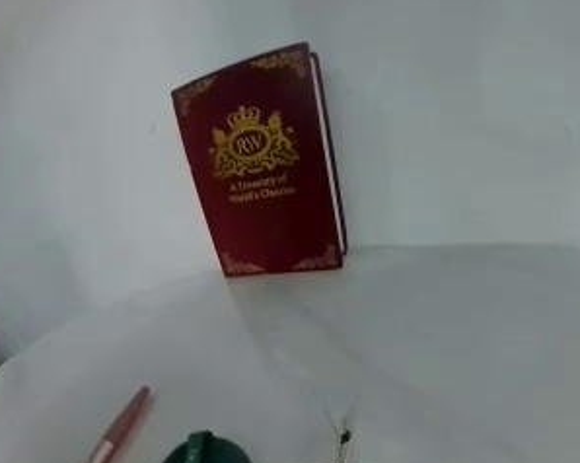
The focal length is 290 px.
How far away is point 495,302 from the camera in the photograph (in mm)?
188

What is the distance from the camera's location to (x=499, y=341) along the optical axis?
148 mm

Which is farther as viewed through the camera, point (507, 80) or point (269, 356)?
point (507, 80)

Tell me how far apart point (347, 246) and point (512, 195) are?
0.644 feet

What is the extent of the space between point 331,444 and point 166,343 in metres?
0.19

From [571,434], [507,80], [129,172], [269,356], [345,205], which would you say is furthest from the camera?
[129,172]

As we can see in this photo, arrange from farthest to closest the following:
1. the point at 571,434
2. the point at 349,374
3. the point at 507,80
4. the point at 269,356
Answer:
the point at 507,80, the point at 269,356, the point at 349,374, the point at 571,434

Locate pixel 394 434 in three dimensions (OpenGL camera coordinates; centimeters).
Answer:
(4.8, -9.4, -10.9)

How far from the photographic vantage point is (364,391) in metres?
0.14

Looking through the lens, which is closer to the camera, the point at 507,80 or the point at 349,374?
the point at 349,374

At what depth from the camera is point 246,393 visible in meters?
0.16

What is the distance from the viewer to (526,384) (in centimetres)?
11.1

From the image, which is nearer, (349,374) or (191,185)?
(349,374)

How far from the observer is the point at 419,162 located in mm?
303

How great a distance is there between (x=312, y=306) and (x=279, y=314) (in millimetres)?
30

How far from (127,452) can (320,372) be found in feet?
0.43

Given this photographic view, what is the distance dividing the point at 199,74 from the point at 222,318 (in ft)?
0.98

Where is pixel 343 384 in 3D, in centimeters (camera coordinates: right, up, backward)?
(2.9, -8.7, -15.1)

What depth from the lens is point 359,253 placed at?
33.7 centimetres

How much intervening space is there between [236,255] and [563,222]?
371 millimetres

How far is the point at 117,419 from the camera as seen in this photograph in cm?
15.4

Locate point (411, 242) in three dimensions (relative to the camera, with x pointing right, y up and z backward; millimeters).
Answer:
(140, -8, -329)

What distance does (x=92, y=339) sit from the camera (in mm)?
309
